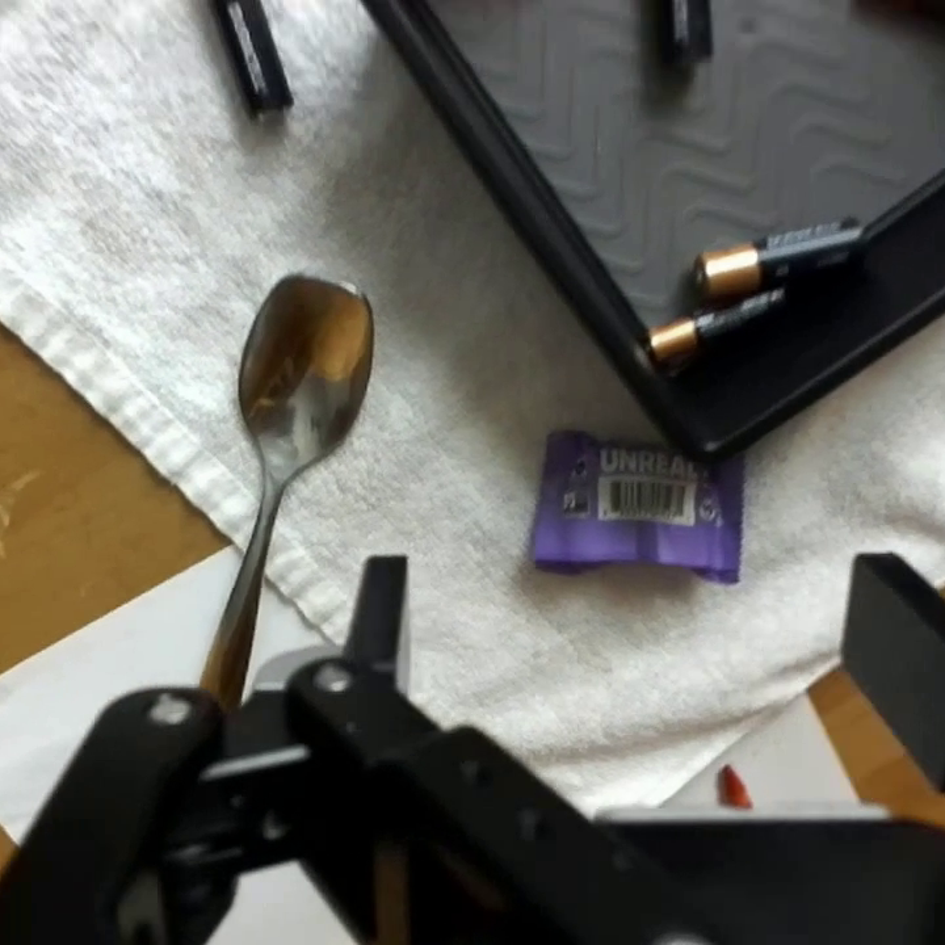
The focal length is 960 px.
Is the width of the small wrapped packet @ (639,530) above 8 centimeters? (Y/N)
N.
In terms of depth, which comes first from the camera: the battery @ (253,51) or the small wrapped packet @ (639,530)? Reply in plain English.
Of the two, the battery @ (253,51) and the small wrapped packet @ (639,530), the one nearest the camera is the battery.
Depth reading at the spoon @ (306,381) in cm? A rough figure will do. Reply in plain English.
The camera sees the spoon @ (306,381) at a depth of 29 centimeters.
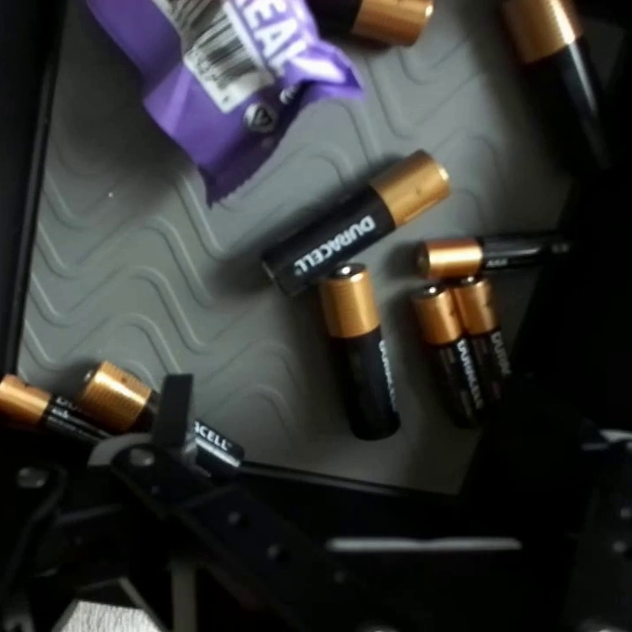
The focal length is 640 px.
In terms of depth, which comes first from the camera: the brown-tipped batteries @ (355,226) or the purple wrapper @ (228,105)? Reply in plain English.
Of the two, the brown-tipped batteries @ (355,226) and the purple wrapper @ (228,105), the one nearest the camera is the purple wrapper.
